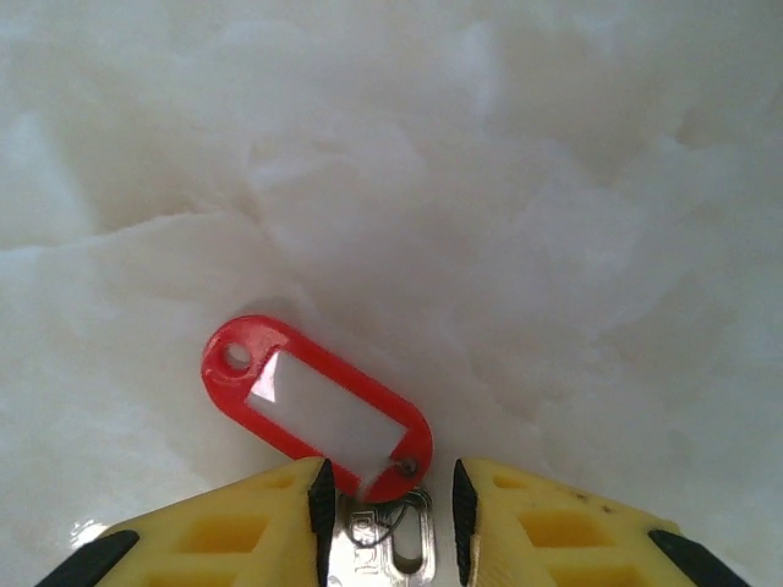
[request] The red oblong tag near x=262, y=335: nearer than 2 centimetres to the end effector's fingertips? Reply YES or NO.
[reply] NO.
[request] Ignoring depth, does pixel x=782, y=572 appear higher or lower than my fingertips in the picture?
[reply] Lower.
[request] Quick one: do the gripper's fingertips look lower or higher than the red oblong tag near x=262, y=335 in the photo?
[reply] Lower.
